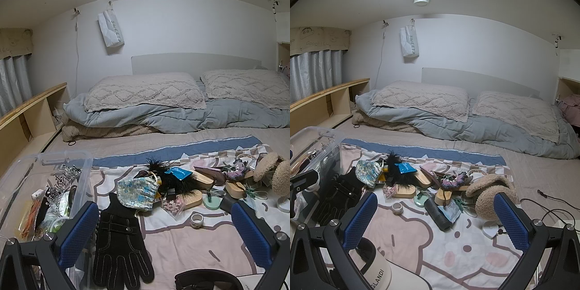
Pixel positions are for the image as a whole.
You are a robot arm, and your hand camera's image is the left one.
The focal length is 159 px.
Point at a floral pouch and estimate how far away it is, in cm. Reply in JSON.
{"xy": [137, 192], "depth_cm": 45.4}
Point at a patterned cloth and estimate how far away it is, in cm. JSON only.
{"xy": [186, 241], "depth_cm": 37.5}
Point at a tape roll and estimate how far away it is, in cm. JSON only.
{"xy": [197, 221], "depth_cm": 42.3}
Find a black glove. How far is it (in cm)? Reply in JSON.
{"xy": [119, 244], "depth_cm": 34.3}
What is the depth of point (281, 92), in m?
0.800
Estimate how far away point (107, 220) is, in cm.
38.7
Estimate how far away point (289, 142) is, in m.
0.704
